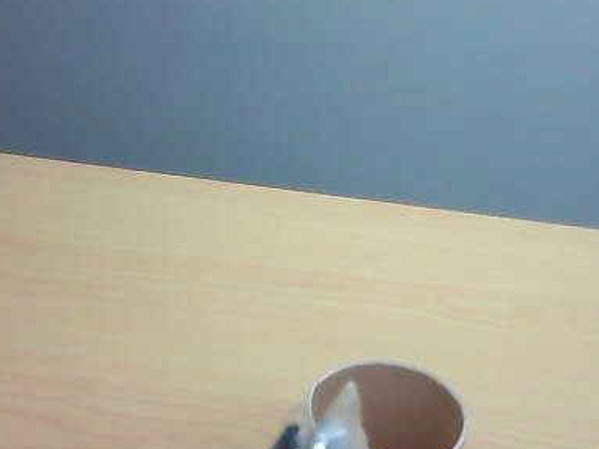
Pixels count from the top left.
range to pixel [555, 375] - 21 in
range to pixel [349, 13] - 30 in
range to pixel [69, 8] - 32 in
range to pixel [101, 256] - 25 in
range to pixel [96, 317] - 21 in
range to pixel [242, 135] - 33 in
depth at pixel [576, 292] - 25 in
